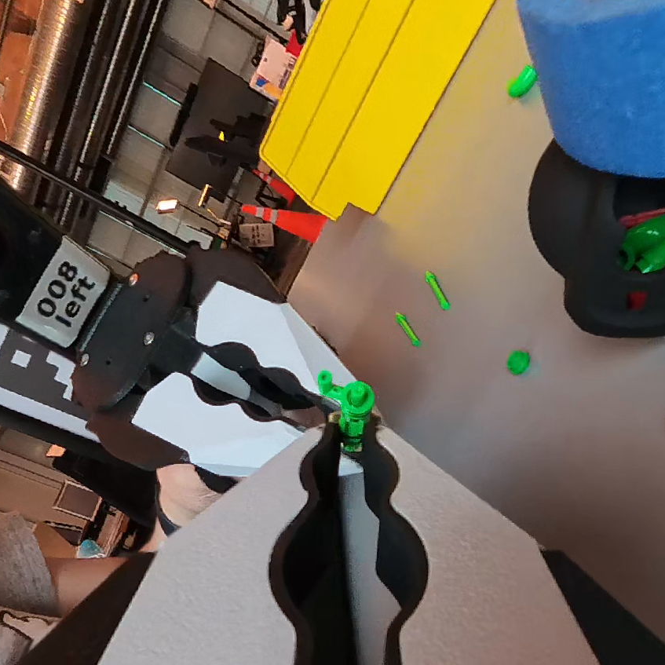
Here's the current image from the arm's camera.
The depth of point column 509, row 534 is 93 millimeters.
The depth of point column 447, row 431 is 240 millimeters.
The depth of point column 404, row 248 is 420 millimeters.
